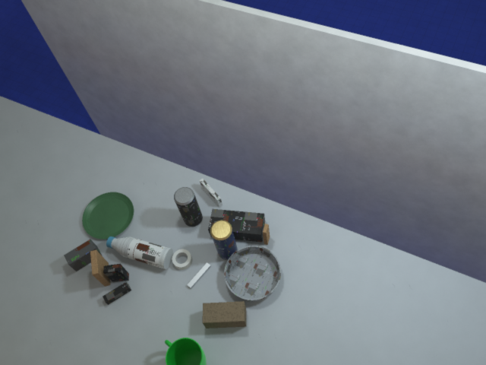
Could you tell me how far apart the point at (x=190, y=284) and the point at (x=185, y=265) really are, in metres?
around 0.053 m
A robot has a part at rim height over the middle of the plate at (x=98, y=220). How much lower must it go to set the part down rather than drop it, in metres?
around 0.009 m
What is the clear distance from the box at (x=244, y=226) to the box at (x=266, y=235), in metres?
around 0.006 m
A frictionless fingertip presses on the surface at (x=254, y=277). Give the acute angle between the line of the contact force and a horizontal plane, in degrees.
around 90 deg
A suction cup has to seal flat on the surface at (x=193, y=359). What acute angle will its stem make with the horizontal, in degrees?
around 90 deg
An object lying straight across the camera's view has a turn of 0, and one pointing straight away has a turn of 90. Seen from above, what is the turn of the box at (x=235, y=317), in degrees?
around 1 deg
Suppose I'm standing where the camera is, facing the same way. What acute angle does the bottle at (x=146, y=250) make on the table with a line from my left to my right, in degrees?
around 18 deg
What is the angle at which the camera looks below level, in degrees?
around 59 deg
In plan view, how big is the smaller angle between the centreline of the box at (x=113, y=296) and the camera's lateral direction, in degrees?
around 33 deg
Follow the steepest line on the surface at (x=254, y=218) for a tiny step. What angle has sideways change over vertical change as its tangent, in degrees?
around 90 deg
